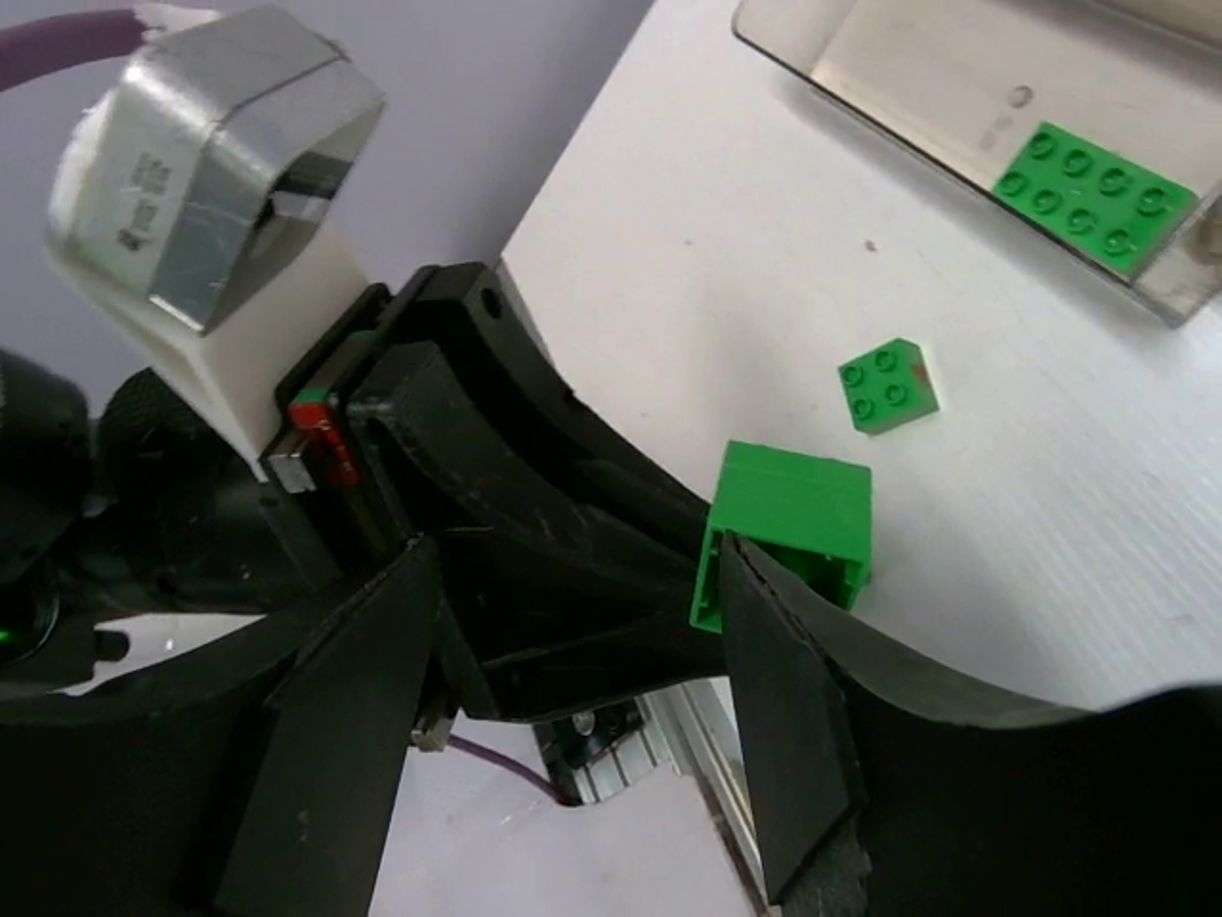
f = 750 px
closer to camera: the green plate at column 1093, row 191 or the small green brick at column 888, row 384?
green plate
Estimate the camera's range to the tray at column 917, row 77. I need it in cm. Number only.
34.1
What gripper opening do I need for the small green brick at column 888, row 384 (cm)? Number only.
3.6
